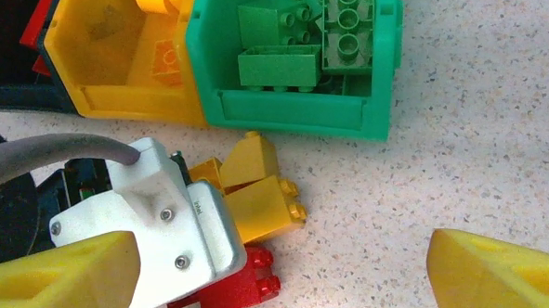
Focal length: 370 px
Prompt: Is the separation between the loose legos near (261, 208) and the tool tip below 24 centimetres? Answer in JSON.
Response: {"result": true}

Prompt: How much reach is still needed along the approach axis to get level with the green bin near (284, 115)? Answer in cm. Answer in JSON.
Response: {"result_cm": 13.7}

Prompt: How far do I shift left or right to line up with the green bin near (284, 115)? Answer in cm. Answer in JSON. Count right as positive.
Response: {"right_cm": 0.3}

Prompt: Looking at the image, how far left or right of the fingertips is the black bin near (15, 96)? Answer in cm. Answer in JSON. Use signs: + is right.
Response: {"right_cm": -23.5}

